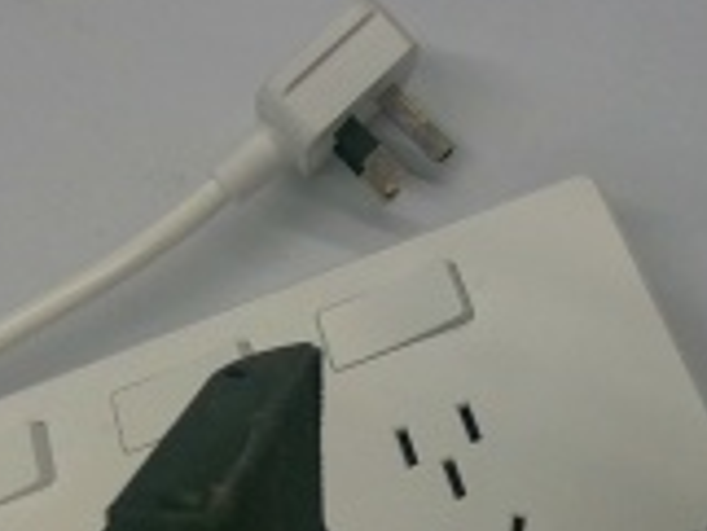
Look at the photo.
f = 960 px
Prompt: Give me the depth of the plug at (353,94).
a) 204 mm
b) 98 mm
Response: a)

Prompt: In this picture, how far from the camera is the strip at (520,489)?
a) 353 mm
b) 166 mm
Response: b)

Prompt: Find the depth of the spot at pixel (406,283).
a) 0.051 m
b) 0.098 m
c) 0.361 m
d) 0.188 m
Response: d)

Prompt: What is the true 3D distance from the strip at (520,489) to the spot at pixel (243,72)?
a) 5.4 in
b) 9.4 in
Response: a)

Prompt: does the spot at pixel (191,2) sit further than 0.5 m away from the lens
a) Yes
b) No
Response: b)

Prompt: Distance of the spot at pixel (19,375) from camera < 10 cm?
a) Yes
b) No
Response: b)

